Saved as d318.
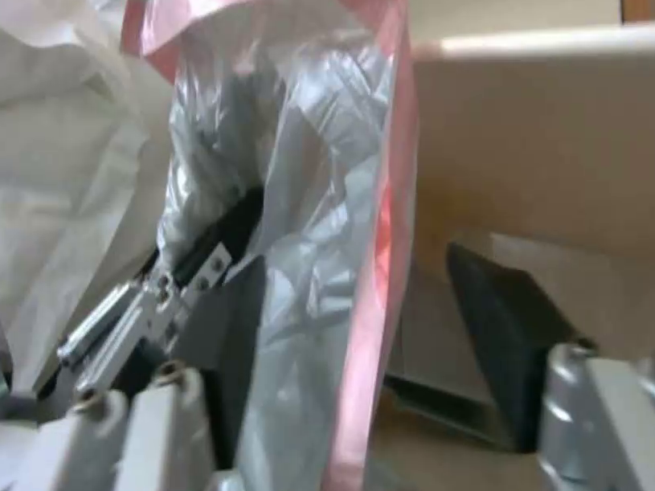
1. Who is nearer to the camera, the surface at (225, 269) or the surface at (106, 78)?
the surface at (225, 269)
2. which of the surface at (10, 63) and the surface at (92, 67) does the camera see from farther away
the surface at (92, 67)
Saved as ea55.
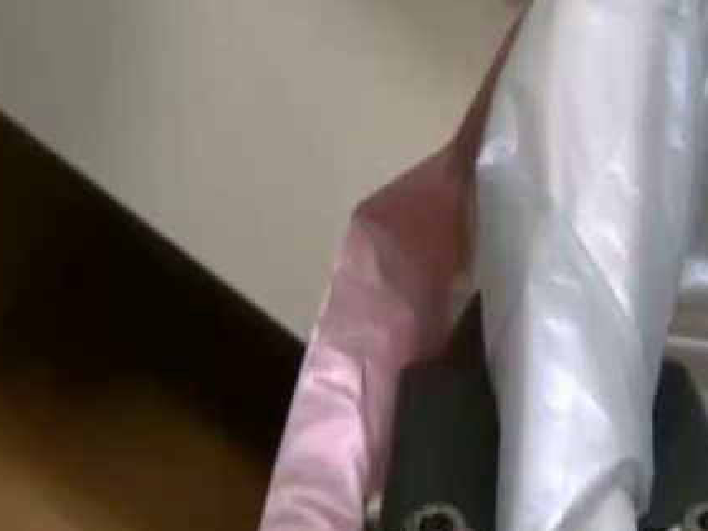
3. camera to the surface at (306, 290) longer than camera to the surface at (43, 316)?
no
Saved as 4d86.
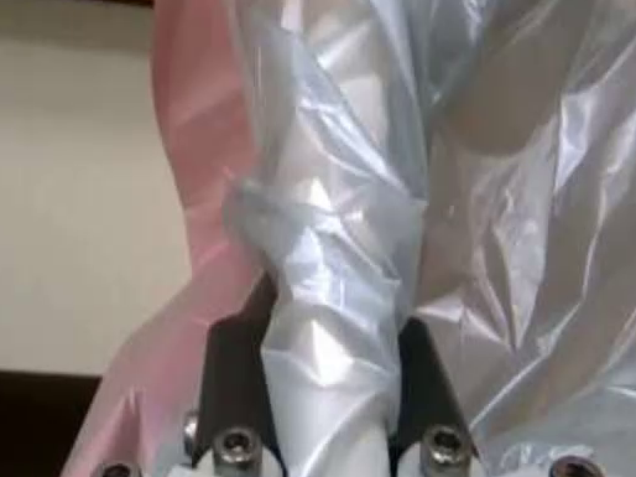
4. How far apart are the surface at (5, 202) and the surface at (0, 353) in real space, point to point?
6.2 cm
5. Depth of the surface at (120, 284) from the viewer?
29.4 cm
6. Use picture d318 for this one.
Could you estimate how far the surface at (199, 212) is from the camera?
18.7 cm
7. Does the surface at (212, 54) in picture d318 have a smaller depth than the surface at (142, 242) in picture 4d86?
yes
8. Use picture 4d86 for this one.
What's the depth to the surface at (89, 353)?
30.1 cm
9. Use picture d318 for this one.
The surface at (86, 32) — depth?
32.3 cm
